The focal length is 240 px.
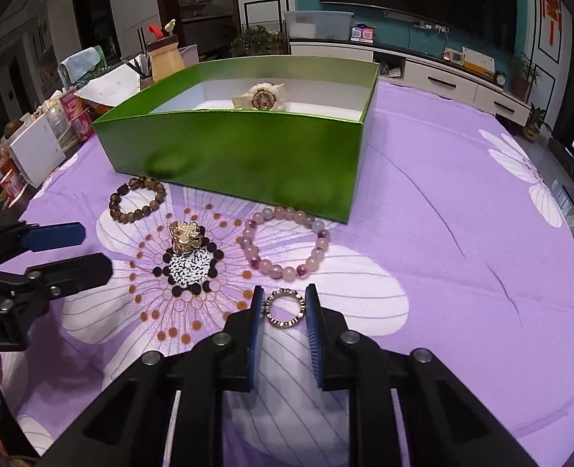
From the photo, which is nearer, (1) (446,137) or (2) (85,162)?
(1) (446,137)

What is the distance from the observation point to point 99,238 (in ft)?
0.553

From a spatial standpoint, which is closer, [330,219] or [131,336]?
[131,336]

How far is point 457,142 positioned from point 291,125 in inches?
10.12

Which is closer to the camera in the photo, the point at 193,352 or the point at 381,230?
the point at 193,352

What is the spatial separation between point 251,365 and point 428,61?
6.276 ft

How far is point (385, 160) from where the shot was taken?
8.23 inches

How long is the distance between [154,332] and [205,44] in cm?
362.6

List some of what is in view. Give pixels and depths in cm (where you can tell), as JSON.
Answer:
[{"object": "green box", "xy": [243, 154], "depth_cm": 14.7}, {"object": "gold flower brooch", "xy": [187, 236], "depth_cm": 14.9}, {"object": "cream watch", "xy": [261, 97], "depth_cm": 25.9}, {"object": "brown bead bracelet", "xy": [137, 199]}, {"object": "small silver ring", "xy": [285, 308]}, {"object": "pink bead bracelet", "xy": [286, 244]}]

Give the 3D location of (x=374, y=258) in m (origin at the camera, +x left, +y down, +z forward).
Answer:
(-0.055, 0.015, 0.144)

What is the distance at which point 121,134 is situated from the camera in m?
0.173

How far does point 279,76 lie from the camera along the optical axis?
0.909 feet

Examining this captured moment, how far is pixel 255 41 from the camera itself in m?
1.432

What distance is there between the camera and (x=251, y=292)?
13.5 centimetres

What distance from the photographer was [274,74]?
0.276 m

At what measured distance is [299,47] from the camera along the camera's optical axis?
1.347m

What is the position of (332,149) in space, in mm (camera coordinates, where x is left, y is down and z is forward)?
(-24, -45, 121)

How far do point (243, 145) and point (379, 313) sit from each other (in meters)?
0.128
